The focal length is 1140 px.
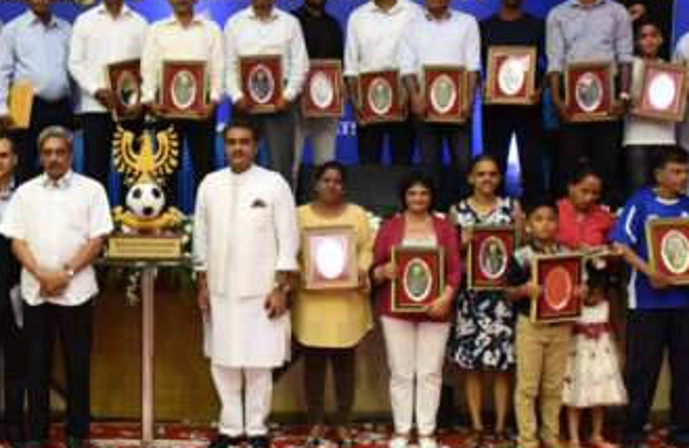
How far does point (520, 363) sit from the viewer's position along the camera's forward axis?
5.91 metres

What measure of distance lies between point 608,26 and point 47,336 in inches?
151

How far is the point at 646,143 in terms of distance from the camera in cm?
707

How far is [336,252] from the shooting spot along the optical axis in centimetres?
592

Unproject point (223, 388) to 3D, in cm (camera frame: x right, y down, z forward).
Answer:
(-64, 87, 594)

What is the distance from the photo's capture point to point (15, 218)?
553 cm

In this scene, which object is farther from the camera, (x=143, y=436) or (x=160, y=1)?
(x=160, y=1)

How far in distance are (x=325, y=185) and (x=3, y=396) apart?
7.32 feet

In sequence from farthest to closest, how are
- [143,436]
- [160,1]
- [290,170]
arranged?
[160,1]
[290,170]
[143,436]

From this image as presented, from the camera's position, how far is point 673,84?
6.89m

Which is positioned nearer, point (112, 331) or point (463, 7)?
point (112, 331)

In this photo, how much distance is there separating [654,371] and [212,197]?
2.48m

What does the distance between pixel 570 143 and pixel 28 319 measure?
343cm

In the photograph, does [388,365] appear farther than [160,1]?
No

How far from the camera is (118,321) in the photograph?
21.6 feet

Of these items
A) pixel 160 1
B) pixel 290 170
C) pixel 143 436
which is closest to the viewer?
pixel 143 436

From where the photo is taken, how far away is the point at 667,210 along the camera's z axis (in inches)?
242

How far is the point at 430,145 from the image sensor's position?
704 centimetres

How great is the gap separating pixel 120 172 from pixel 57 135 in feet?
4.89

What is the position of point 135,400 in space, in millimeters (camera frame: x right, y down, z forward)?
(-1230, 1039, 6570)

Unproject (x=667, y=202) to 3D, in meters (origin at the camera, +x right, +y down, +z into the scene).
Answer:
(1.67, -0.11, 6.16)

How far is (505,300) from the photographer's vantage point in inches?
237

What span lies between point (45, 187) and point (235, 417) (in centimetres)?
156
